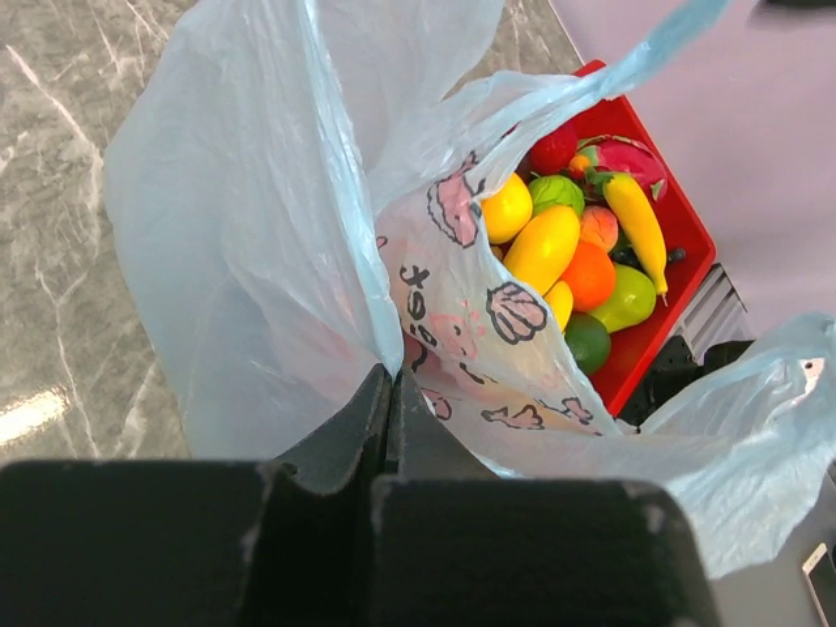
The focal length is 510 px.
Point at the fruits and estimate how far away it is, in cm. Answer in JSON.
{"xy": [562, 250], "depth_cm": 49.4}
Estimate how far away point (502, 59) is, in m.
0.64
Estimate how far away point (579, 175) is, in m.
0.56
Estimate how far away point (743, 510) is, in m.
0.17
